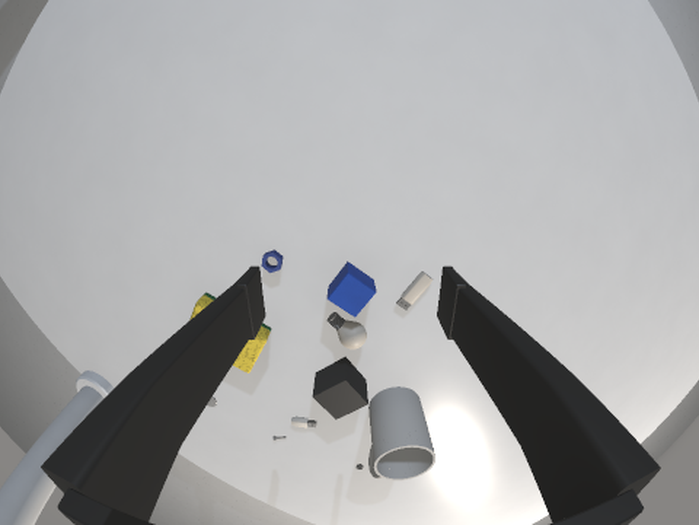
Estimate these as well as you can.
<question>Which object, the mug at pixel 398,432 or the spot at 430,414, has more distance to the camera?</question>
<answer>The spot at 430,414</answer>
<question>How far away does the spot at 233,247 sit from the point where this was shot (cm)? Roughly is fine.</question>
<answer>Around 31 cm</answer>
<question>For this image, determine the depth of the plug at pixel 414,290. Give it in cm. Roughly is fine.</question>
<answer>Around 32 cm</answer>
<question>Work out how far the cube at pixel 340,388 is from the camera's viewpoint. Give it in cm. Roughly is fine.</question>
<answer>Around 32 cm</answer>
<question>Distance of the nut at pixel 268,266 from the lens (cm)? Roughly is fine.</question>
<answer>Around 31 cm</answer>
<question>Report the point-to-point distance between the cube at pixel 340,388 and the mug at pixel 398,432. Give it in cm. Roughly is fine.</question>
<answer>Around 8 cm</answer>
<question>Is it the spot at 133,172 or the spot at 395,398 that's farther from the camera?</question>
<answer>The spot at 395,398</answer>
